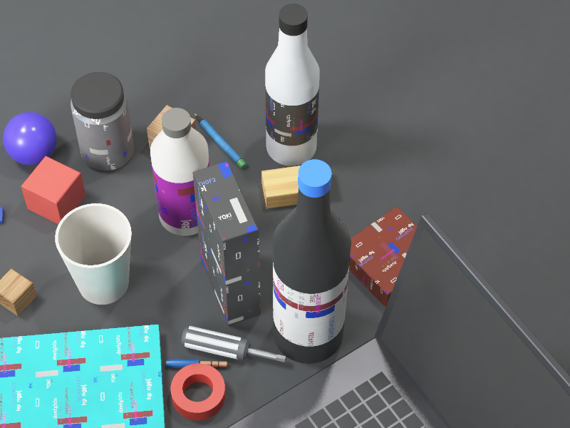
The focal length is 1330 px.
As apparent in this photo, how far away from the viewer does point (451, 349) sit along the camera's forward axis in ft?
4.285

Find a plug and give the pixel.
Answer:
[188, 362]

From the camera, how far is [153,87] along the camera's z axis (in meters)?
1.623

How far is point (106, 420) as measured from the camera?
4.477ft

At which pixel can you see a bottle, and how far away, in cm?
(311,271), 126.1 cm

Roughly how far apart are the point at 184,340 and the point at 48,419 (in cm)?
16.4

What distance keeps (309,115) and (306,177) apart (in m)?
0.315

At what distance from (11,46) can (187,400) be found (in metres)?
0.547

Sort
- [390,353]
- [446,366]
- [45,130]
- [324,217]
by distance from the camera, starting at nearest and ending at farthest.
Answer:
[324,217], [446,366], [390,353], [45,130]

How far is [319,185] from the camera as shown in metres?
1.180

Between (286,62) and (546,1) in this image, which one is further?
(546,1)

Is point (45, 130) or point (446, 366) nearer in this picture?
point (446, 366)

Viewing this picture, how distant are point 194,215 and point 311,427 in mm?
276

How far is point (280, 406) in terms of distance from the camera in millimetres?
1378

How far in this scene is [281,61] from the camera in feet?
4.678

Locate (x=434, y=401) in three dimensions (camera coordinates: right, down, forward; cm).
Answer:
(15.4, 19.3, 136.7)

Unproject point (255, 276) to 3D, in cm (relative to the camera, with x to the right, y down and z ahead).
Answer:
(-3.1, 6.5, 137.7)

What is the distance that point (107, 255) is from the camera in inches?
58.02

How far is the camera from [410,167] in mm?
1559
